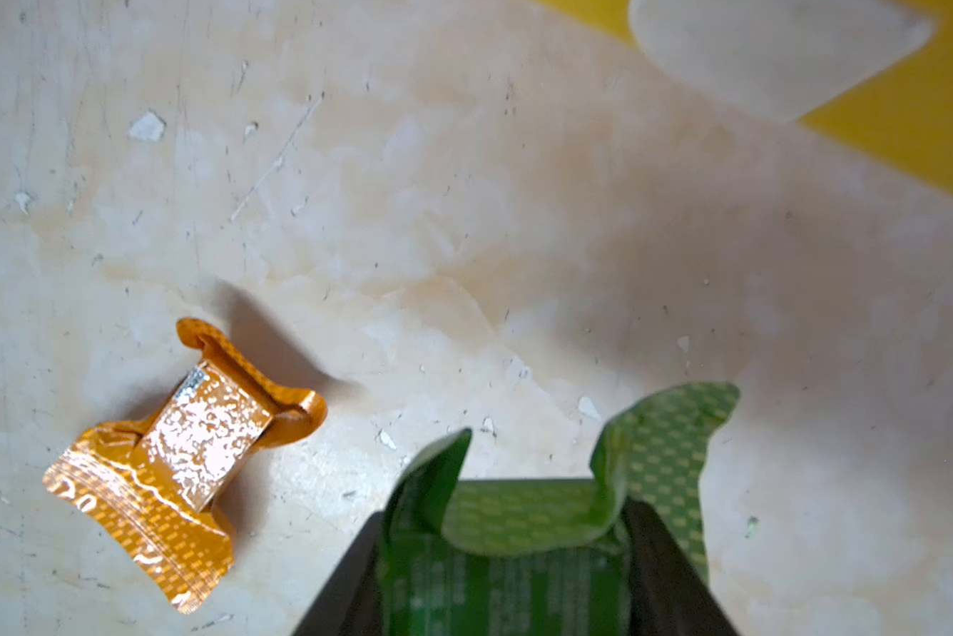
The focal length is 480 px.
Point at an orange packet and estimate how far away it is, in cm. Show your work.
Location: (143, 475)
Edges: (119, 543), (266, 377)
Apparent span = sqrt((266 - 119)**2 + (543 - 377)**2) = 222 px
Actual span ~ 7.7 cm
Depth = focal length * actual span / apparent span = 480 * 7.7 / 222 = 16.6 cm
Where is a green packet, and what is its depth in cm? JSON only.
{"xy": [504, 557], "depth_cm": 7.4}
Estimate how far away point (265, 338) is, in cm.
18.6
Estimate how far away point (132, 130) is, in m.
0.188
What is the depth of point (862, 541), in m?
0.186
